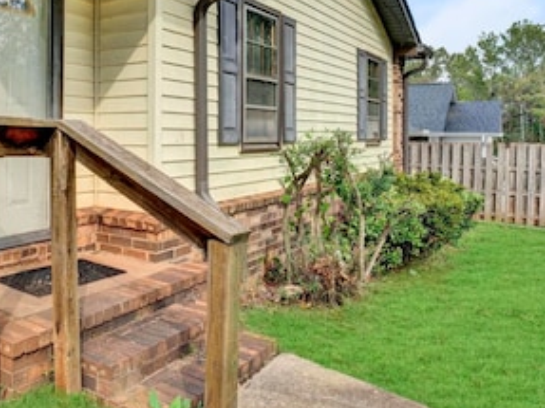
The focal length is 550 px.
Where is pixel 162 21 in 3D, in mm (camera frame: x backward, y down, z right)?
(-4203, -1460, -871)

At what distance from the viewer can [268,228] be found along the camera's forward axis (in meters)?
6.16

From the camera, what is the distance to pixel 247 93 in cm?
573

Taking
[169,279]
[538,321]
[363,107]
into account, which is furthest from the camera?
[363,107]

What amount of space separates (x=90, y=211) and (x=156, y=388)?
2.02 m

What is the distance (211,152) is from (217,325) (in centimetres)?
304

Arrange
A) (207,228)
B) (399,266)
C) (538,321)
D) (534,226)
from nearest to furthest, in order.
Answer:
(207,228) < (538,321) < (399,266) < (534,226)

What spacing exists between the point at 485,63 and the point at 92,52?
53.0 metres

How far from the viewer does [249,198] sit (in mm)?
5730

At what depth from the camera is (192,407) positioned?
280cm

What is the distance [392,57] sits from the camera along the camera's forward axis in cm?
1085

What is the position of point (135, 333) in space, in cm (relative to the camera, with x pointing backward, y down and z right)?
(-322, 75, -81)

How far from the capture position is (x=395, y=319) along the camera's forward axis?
16.6 feet

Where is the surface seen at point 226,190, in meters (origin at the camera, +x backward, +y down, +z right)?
(-5.38, -0.14, -0.46)

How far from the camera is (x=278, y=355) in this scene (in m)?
3.80

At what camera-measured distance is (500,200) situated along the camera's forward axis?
1119 cm

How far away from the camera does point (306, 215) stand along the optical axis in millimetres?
5764

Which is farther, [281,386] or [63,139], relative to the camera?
[281,386]

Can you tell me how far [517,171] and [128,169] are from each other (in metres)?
9.95

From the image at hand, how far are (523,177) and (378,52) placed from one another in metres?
3.40

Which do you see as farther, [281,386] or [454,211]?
[454,211]

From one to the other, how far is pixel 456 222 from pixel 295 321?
3510 mm

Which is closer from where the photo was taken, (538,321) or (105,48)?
(105,48)
